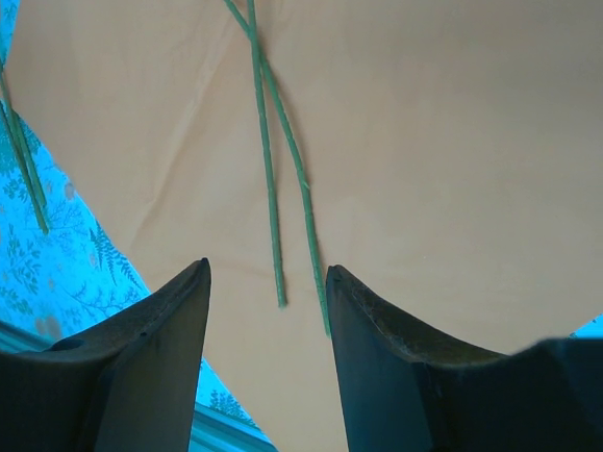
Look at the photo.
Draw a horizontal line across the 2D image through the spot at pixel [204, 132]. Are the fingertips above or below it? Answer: below
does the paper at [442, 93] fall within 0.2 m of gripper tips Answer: yes
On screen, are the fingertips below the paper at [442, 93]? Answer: yes
